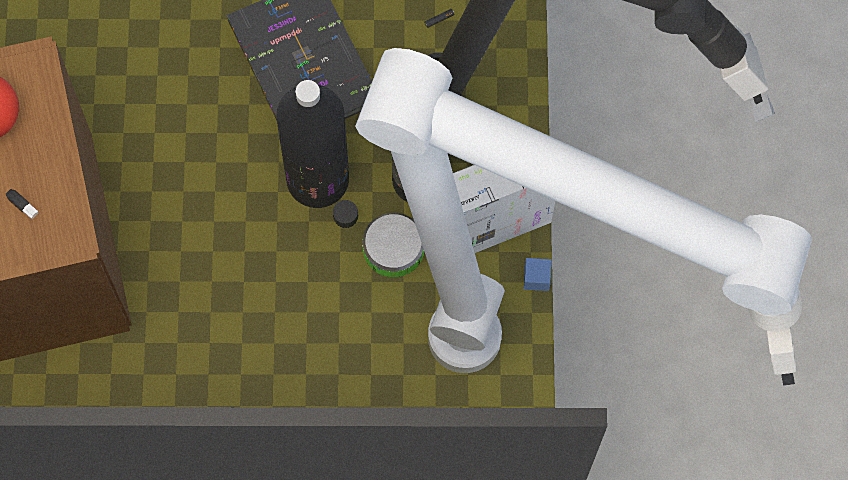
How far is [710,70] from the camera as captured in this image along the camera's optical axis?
3626 millimetres

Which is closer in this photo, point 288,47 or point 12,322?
point 12,322

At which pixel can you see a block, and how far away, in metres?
(537, 274), 2.778 metres

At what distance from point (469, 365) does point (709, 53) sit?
524 mm

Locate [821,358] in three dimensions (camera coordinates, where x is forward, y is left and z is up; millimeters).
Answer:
(3456, -672, -200)

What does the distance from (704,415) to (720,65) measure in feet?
3.143

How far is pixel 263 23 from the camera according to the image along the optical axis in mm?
2914

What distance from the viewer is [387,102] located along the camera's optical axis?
203.0 centimetres

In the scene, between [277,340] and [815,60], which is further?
[815,60]

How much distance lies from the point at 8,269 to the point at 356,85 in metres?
0.627

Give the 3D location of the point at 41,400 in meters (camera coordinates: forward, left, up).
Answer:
(2.751, 0.515, -0.216)

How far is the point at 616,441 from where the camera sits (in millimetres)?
3407

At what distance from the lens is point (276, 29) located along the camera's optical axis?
9.551 feet

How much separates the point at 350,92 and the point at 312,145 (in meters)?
0.275

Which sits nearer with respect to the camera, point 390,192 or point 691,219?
point 691,219

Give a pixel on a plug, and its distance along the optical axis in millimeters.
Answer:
(21, 203), 2496 millimeters

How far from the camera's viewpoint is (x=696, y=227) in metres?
2.128

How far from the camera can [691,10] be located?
2.499m

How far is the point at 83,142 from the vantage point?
2.669m
